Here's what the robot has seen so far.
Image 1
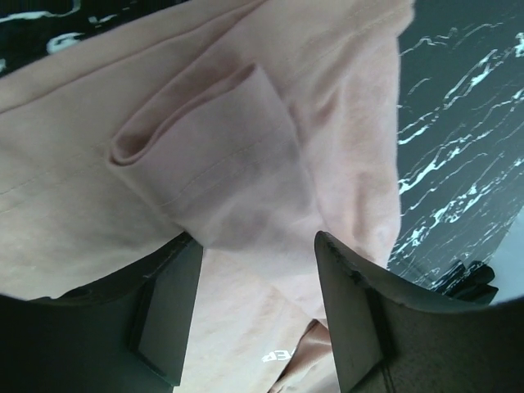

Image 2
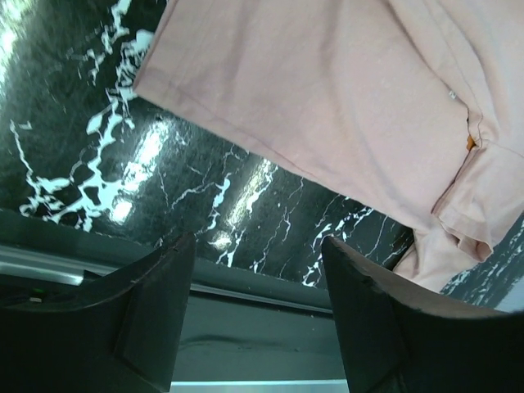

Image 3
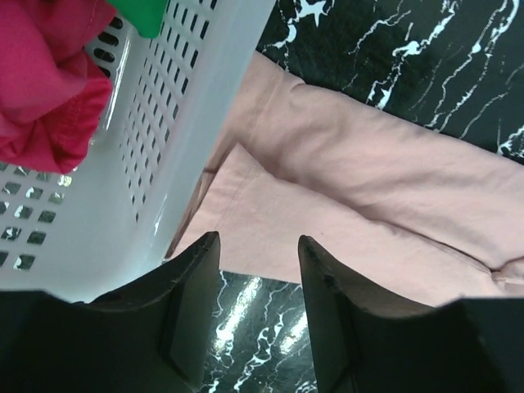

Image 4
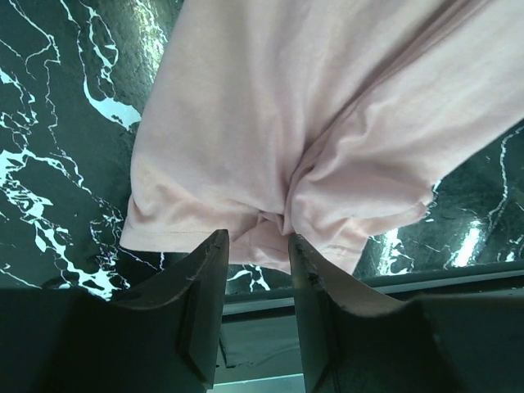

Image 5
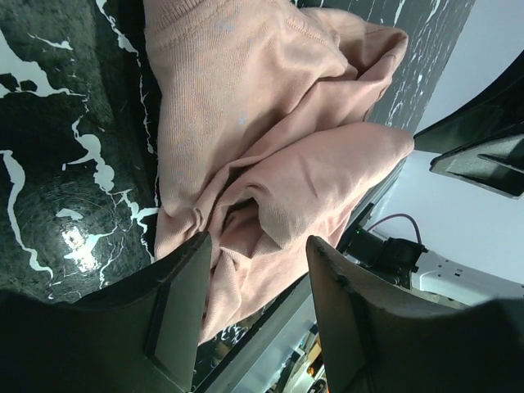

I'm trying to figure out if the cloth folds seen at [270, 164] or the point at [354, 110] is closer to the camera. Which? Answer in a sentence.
It looks like the cloth folds seen at [270, 164] is nearer.
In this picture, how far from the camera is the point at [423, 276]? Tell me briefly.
I'd estimate 556 mm.
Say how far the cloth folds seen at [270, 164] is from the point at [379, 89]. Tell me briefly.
roughly 128 mm
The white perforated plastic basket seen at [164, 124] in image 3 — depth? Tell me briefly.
I'd estimate 130 mm.
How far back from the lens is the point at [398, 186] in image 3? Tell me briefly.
Maybe 279 mm.
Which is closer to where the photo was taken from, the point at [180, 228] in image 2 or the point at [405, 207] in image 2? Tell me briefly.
Pretty sure it's the point at [180, 228] in image 2.
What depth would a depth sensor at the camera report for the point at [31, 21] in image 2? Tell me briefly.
Roughly 184 mm.
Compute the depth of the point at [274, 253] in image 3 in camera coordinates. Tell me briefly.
The depth is 283 mm.
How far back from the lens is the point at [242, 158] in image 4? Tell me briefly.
It's about 191 mm away.
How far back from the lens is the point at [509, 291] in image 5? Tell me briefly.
It's about 498 mm away.
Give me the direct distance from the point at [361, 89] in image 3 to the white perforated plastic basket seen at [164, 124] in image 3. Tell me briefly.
I get 160 mm.
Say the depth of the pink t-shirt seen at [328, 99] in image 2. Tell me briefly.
It's about 285 mm away.
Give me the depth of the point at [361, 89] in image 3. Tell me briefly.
233 mm or so.
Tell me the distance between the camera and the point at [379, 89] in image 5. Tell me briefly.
Its depth is about 235 mm.
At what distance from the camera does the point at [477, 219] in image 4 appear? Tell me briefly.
Its depth is about 258 mm.
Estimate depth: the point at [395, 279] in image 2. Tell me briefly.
It's roughly 93 mm from the lens.
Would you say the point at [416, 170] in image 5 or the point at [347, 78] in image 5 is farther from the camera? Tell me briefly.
The point at [416, 170] in image 5, it's more distant.
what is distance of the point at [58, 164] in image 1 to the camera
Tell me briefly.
102 mm from the camera.
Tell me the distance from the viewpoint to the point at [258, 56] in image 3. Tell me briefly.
It's roughly 195 mm from the lens.
